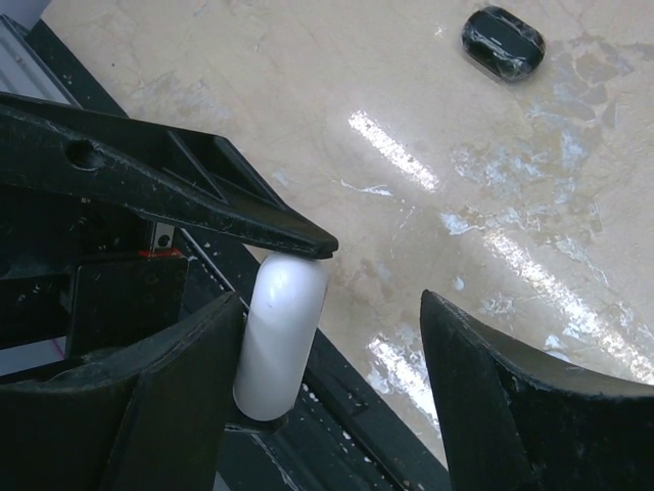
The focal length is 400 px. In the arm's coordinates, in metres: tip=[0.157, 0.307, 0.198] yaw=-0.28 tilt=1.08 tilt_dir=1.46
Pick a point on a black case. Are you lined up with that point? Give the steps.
Black case: pixel (503, 43)
Where the gripper would land if lowered straight down: (331, 300)
Offset right in the picture ≈ 0.087 m
Offset up in the picture ≈ 0.199 m
Picture right, in the arm's axes = (cos(yaw), sin(yaw)) = (cos(-0.28), sin(-0.28)) = (0.961, -0.276)
Picture up, in the arm's axes = (-sin(yaw), cos(yaw)) = (0.276, 0.961)
Move = offset right × picture right + offset up × picture up = 0.087 × (0.961, -0.276) + 0.199 × (0.276, 0.961) = (0.139, 0.167) m
Target = tip + move = (0.157, 0.307) + (0.139, 0.167) = (0.296, 0.474) m
Distance to move = √(0.139² + 0.167²) = 0.217 m
Lined up (within 0.02 m)? 0.217 ≥ 0.02, so no
